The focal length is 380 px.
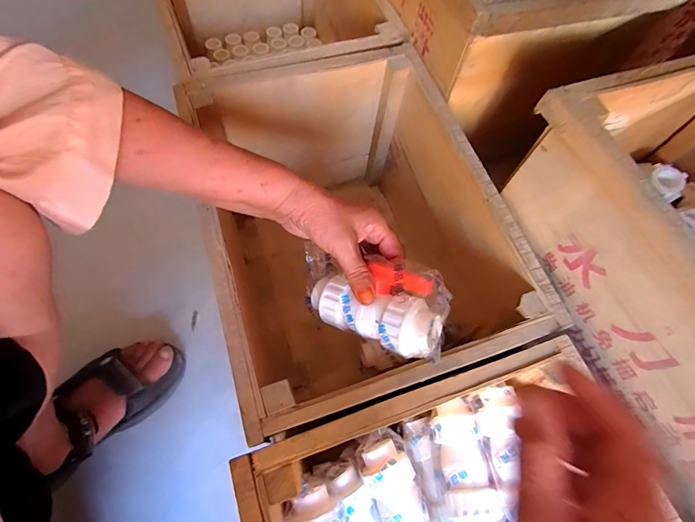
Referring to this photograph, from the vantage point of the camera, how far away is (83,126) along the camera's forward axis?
0.227 m

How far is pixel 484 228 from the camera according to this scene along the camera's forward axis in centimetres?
43.4

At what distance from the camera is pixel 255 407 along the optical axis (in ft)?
1.000

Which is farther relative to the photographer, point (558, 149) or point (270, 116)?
point (270, 116)

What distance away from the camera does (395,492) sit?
0.365 meters

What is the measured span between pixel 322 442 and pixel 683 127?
1.910ft

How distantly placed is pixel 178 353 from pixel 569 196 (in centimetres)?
54.0

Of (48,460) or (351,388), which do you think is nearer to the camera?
(351,388)

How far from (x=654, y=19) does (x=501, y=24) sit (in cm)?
26.7

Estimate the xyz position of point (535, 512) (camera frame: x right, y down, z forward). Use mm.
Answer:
(79, 106, 160)

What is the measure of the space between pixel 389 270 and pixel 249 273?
0.363 meters

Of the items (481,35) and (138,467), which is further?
(138,467)

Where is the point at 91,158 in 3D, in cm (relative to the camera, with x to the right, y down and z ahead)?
(-15.8, -6.3, 23.3)

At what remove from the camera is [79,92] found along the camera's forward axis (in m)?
0.233

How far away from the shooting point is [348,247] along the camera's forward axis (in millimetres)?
318

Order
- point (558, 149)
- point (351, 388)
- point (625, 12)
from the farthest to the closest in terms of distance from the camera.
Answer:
point (625, 12) → point (558, 149) → point (351, 388)

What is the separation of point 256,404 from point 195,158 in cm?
20.0

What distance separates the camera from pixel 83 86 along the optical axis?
0.776ft

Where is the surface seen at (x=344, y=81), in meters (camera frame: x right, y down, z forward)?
(-0.004, -0.238, 0.500)

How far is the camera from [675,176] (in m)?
0.451

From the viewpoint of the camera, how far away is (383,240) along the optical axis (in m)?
0.349

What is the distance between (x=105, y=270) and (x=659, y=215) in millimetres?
750

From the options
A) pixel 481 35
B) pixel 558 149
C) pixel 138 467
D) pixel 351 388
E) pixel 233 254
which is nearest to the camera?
pixel 351 388
